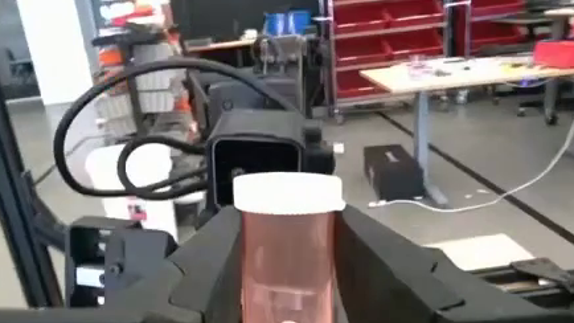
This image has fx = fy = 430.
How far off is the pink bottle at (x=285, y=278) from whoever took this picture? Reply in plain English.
From the viewpoint of this photo, the pink bottle at (x=285, y=278) is 0.10 metres away.

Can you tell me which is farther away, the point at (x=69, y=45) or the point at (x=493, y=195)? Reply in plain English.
Of the point at (x=69, y=45) and the point at (x=493, y=195), the more remote from the camera is the point at (x=69, y=45).

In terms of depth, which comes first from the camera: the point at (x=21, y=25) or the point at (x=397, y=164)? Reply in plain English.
Between the point at (x=21, y=25) and the point at (x=397, y=164), the lens is nearest to the point at (x=397, y=164).

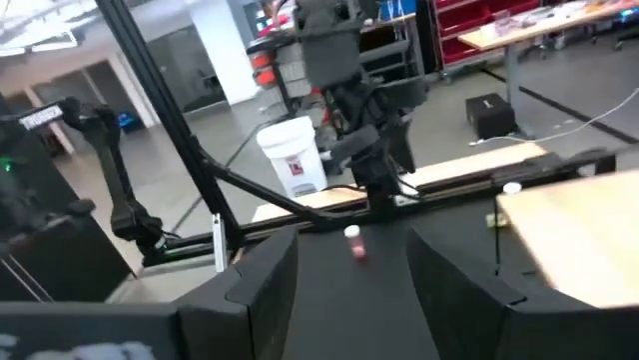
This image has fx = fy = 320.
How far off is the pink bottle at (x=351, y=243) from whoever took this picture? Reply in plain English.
From the viewpoint of this photo, the pink bottle at (x=351, y=243) is 0.62 metres away.

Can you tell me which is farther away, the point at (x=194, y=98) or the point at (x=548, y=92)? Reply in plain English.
Of the point at (x=194, y=98) and the point at (x=548, y=92), the more remote from the camera is the point at (x=194, y=98).

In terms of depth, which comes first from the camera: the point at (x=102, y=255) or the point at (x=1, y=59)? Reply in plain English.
Between the point at (x=102, y=255) and the point at (x=1, y=59), the lens is nearest to the point at (x=102, y=255).

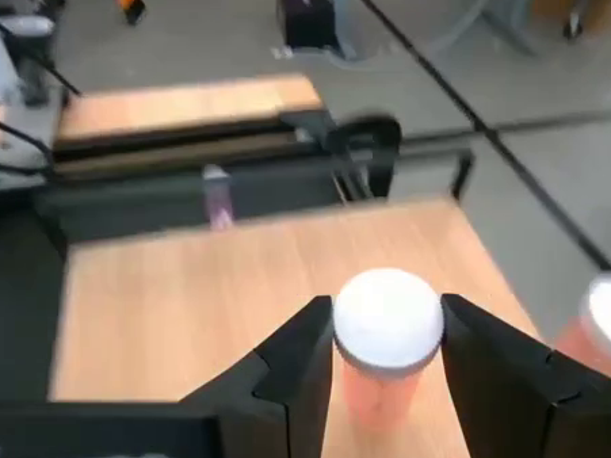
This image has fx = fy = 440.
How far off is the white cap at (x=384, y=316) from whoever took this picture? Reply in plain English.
From the viewpoint of this photo, the white cap at (x=384, y=316) is 0.10 metres away.

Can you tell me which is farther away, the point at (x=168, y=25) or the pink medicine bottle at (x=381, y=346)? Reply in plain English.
Of the point at (x=168, y=25) and the pink medicine bottle at (x=381, y=346), the more remote from the camera is the point at (x=168, y=25).

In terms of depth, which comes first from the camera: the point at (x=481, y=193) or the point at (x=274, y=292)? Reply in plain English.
Between the point at (x=481, y=193) and the point at (x=274, y=292), the lens is nearest to the point at (x=274, y=292).

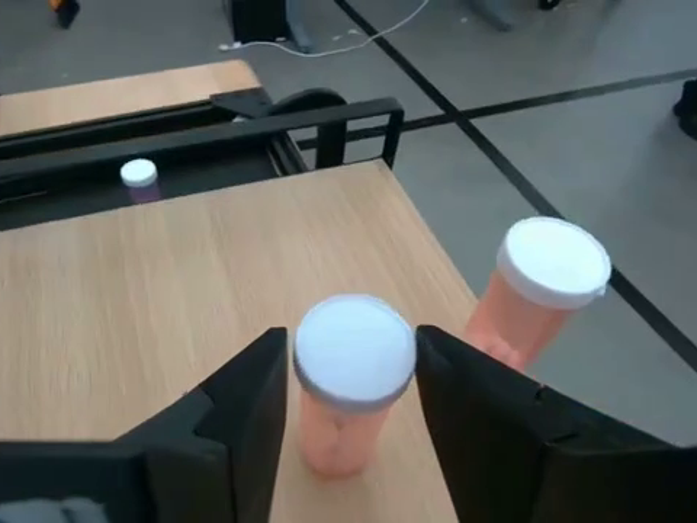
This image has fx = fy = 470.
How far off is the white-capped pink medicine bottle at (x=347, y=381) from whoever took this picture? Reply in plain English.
From the viewpoint of this photo, the white-capped pink medicine bottle at (x=347, y=381) is 0.10 metres away.

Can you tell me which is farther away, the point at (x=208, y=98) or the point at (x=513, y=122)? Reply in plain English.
Of the point at (x=208, y=98) and the point at (x=513, y=122), the more remote from the camera is the point at (x=513, y=122).

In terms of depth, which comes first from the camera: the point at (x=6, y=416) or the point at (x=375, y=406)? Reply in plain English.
Between the point at (x=6, y=416) and the point at (x=375, y=406), the lens is nearest to the point at (x=375, y=406).

